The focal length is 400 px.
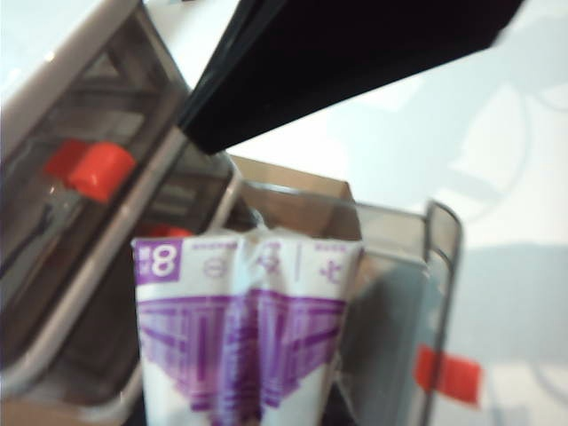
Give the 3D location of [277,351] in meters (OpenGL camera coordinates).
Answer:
(-0.003, -0.027, -0.078)

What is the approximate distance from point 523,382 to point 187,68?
20.29 inches

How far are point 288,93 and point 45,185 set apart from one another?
81mm

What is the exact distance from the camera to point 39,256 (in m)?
0.127

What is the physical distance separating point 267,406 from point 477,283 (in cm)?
25.7

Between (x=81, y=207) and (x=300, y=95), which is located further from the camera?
(x=81, y=207)

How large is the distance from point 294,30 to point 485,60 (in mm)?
400

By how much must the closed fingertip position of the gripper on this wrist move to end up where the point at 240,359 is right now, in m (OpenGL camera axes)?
(-0.001, 0.009, 0.015)

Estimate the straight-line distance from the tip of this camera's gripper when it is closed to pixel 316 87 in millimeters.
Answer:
73

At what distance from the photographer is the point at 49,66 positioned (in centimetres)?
11.5

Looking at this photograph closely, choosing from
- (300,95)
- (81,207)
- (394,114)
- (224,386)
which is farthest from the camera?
(394,114)

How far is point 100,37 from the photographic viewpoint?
128mm

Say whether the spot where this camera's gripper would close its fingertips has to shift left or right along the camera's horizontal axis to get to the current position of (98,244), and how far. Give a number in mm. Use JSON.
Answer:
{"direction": "left", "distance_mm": 58}

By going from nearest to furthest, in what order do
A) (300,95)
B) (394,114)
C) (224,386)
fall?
(224,386) < (300,95) < (394,114)

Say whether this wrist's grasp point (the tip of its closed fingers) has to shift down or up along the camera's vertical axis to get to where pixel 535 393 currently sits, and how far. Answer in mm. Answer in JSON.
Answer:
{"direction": "down", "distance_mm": 72}

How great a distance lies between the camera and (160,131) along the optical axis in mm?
159

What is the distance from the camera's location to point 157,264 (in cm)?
8.0

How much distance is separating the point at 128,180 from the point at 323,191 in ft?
0.447

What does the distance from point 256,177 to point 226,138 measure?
171mm

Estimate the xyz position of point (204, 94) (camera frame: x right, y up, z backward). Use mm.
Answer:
(-22, 31, -103)

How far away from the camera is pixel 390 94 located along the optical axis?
0.428 meters

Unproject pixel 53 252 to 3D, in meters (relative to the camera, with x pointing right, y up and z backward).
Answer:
(-0.077, -0.012, -0.131)

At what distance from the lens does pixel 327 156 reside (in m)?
0.401

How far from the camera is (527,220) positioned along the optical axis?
0.311 meters

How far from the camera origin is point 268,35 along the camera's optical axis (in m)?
0.095

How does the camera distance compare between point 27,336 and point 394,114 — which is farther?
point 394,114

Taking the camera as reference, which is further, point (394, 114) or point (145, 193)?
point (394, 114)
